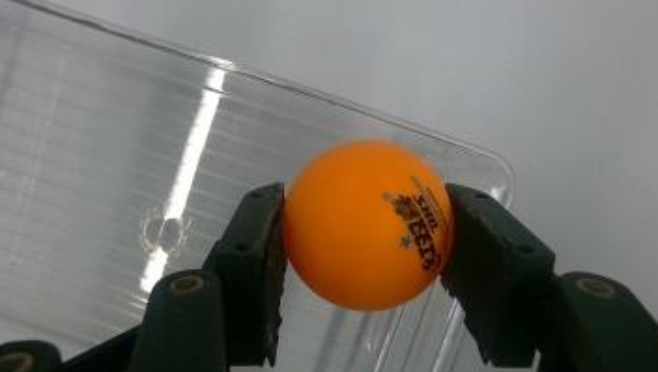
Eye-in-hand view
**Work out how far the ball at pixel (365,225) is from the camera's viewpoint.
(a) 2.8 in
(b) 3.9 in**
a

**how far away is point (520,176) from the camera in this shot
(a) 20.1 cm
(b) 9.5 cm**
a

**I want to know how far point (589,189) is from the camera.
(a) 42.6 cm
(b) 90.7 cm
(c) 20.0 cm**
c

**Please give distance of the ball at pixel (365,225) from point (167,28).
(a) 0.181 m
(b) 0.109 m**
a

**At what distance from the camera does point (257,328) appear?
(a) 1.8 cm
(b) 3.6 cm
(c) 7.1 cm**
c

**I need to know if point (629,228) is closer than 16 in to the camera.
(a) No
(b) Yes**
b

